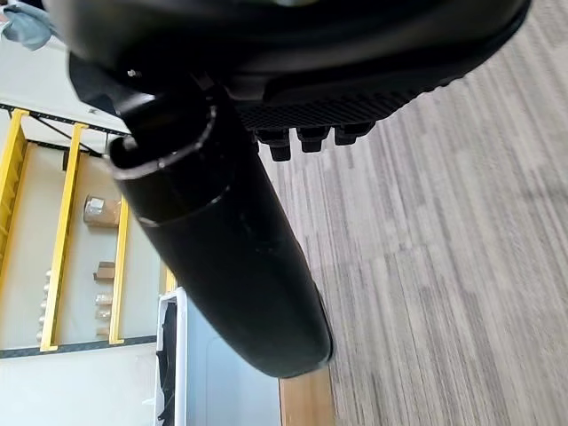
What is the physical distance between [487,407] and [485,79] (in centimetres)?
64.3

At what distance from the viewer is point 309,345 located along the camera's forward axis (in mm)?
73

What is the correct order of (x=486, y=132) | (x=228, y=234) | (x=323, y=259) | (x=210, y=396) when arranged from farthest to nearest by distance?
(x=323, y=259) → (x=210, y=396) → (x=486, y=132) → (x=228, y=234)

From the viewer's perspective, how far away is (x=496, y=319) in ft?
1.62

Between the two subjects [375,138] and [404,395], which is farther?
[375,138]

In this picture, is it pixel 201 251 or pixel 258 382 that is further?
pixel 258 382

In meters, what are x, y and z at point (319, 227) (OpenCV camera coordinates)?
(0.134, 0.032, 0.963)

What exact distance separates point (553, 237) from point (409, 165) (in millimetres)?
320

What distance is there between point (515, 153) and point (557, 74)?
139mm

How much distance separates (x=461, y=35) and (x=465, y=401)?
699 millimetres

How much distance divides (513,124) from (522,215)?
0.565 feet

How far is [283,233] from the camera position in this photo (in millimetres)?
60

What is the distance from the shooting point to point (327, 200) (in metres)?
0.94

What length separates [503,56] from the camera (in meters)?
0.52

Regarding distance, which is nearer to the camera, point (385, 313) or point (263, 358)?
point (263, 358)

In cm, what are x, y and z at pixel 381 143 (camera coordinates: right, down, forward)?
(28.1, -21.5, 76.6)

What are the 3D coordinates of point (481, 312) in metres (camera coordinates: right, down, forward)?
(0.385, 0.183, 0.517)

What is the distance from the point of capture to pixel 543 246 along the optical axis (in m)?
0.45

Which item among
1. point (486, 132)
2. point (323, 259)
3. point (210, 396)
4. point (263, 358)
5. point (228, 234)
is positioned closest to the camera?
point (228, 234)

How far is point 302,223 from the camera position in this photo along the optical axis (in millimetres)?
1066

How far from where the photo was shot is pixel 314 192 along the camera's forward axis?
3.337ft

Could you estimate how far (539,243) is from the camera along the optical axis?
45.5cm

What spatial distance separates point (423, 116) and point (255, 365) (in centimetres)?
74.5
